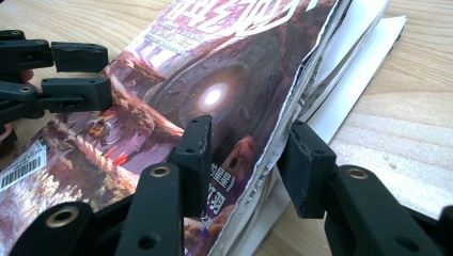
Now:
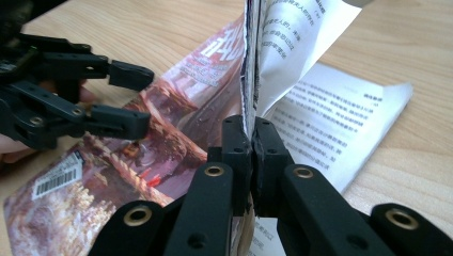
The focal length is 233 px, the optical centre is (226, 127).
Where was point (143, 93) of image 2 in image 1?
[107, 68]
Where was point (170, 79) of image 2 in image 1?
[134, 49]
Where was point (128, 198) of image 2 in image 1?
[94, 180]
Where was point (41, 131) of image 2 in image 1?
out of view
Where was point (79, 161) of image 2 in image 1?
[43, 148]
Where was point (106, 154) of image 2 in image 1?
[71, 137]
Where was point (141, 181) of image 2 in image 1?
[107, 161]
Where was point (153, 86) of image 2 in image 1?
[116, 60]
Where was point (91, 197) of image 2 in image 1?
[56, 184]
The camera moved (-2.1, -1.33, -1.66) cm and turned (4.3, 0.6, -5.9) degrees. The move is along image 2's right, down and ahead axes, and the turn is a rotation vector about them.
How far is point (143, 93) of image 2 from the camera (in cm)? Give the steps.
Match in image 1: (107, 68)
Lens distortion: small
Without the rotation = (107, 68) rotated by (-4.3, -0.6, 5.9) degrees = (112, 74)
Shift in x = 112 - 143 = -31 px
Pixels from centre = 112 - 226 = -114 px
Depth = (focal length · move right - pixels from centre · move ahead) / shift = (233 · (-2.1) - (-114) · (-1.66)) / (-31) = (-489.3 - 189.24) / (-31) = -678.54 / (-31) = 21.9 cm
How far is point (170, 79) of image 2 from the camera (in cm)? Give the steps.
Match in image 1: (134, 49)
Lens distortion: small
Without the rotation = (134, 49) rotated by (-4.3, -0.6, 5.9) degrees = (141, 59)
Shift in x = 141 - 170 = -29 px
Pixels from centre = 141 - 226 = -85 px
Depth = (focal length · move right - pixels from centre · move ahead) / shift = (233 · (-2.1) - (-85) · (-1.66)) / (-29) = (-489.3 - 141.1) / (-29) = -630.4 / (-29) = 21.7 cm
